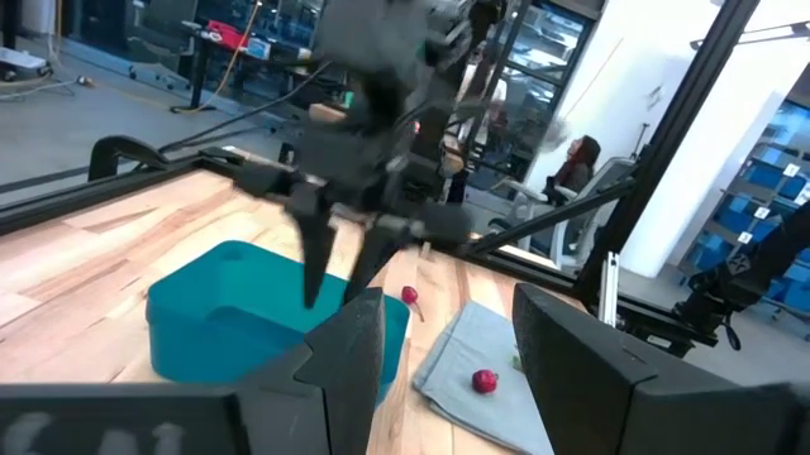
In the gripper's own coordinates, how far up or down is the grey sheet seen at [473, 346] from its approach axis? 9.3 inches down
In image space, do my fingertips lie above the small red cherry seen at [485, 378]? yes
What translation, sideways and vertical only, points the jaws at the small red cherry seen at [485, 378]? 2.5 inches right, 8.7 inches down
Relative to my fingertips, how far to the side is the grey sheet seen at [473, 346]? 2.5 inches right
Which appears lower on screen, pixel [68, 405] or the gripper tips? pixel [68, 405]
